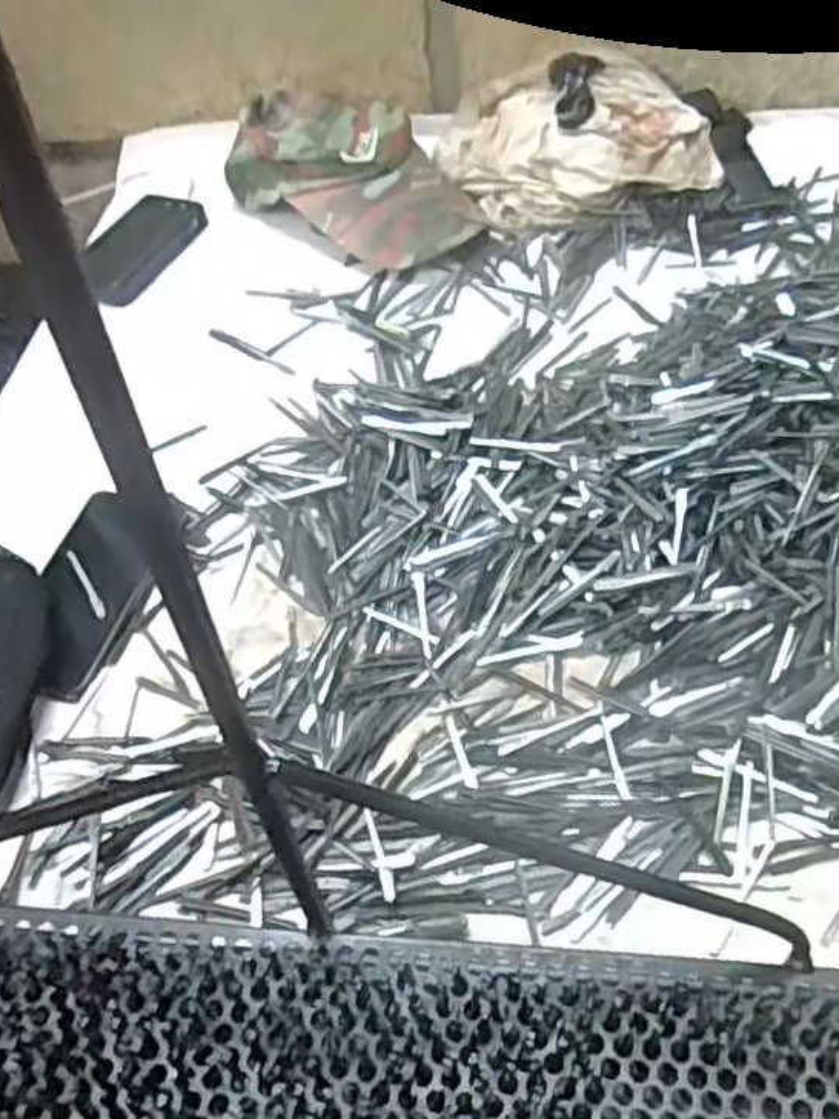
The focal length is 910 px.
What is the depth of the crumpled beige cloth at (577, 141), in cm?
97.0
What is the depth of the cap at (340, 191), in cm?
92.9
